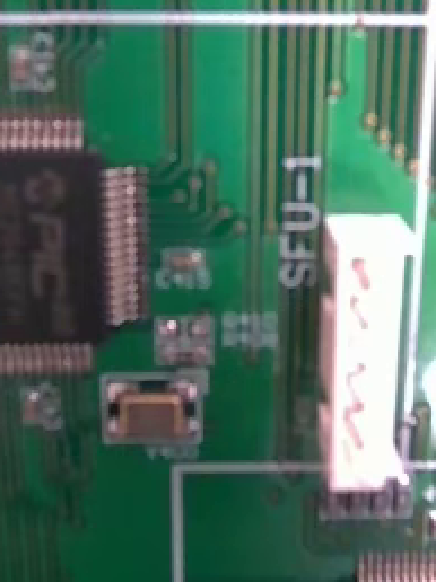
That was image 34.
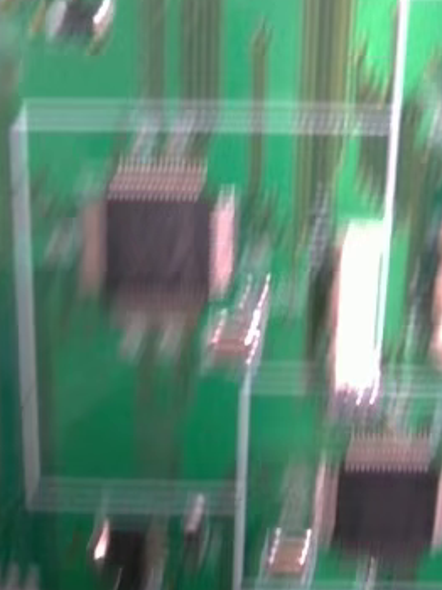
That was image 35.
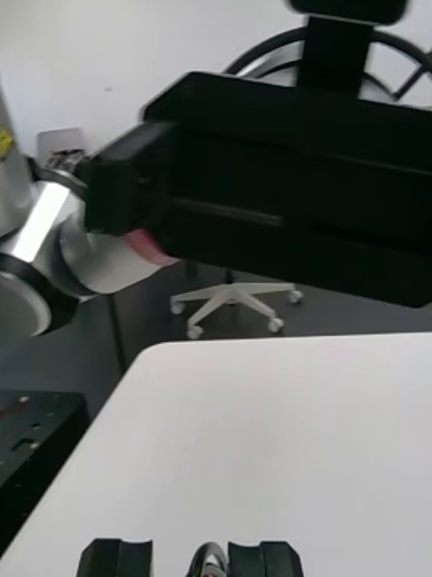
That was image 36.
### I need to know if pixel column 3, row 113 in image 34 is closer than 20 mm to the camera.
No

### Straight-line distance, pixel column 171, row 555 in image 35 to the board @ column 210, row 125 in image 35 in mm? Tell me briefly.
42 mm or so.

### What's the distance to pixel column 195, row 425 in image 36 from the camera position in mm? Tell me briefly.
Looks like 898 mm.

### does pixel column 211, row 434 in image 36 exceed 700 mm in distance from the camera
Yes

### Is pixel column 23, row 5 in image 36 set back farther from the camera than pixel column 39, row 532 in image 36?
Yes

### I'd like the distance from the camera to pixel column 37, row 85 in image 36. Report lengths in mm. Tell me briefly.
Around 5570 mm.

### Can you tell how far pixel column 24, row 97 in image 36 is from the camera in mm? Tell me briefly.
5621 mm.

